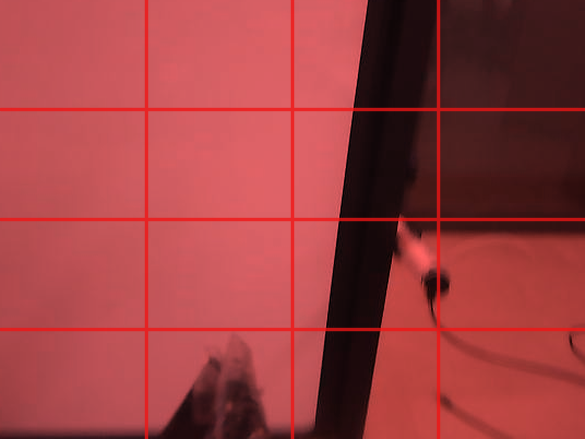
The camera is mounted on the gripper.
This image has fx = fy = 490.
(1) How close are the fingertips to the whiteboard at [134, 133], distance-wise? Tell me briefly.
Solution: It measures 0.23 m.
